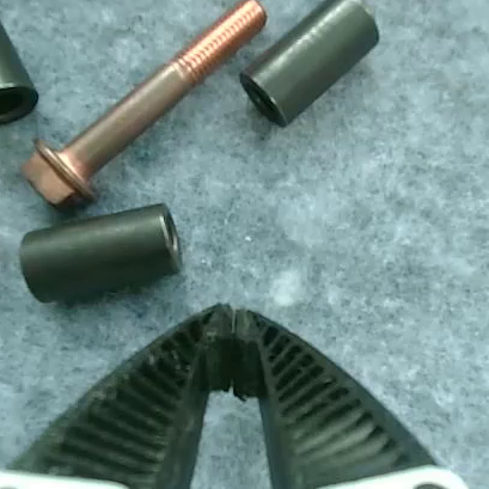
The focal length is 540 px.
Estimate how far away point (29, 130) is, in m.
0.14
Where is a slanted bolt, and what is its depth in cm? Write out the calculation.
Position in the image: (146, 91)
Opposite edges: (35, 189), (234, 53)
Apparent size = sqrt((234 - 35)^2 + (189 - 53)^2) = 241 px
Physical size ≈ 6.1 cm
Distance from the camera = focal length * physical size / apparent size = 540 * 6.1 / 241 = 13.7 cm
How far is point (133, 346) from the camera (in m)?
0.14
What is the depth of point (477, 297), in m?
0.14
